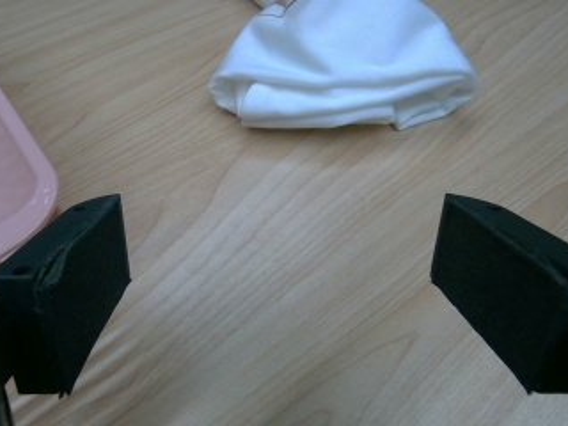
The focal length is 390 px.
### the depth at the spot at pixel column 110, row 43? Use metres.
0.297 metres

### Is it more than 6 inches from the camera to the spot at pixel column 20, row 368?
no

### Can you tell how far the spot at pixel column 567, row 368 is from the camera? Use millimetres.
72 millimetres

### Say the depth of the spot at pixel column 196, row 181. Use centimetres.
21.5 centimetres

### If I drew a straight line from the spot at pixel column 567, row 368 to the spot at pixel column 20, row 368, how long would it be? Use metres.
0.098 metres

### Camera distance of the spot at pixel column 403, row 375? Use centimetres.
15.9 centimetres

